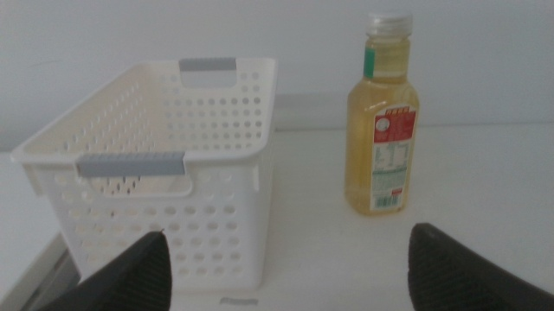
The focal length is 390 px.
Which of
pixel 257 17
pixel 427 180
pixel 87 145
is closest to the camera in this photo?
pixel 87 145

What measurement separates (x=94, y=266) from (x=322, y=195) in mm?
253

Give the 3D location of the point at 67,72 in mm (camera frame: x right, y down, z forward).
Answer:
(-315, -126, 593)

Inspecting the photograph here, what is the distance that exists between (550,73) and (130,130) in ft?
1.99

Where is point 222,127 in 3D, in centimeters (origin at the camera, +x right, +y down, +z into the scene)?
(-7.3, -3.8, 52.3)

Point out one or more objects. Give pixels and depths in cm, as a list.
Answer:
- dustbin [164,164]: 25.2 cm

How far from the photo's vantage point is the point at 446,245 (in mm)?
100

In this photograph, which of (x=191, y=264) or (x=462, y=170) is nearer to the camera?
(x=191, y=264)

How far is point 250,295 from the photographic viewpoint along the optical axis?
1.101ft

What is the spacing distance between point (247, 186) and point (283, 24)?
1.166ft

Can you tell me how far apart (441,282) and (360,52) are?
522 mm

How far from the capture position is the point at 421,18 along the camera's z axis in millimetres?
557

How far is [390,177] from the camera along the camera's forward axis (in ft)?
1.29

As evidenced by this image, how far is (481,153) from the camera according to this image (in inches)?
21.33

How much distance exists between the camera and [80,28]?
1.838 ft

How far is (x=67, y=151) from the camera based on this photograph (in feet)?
1.07

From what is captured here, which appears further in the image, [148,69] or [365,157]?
[148,69]

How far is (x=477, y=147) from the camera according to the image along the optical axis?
557 mm
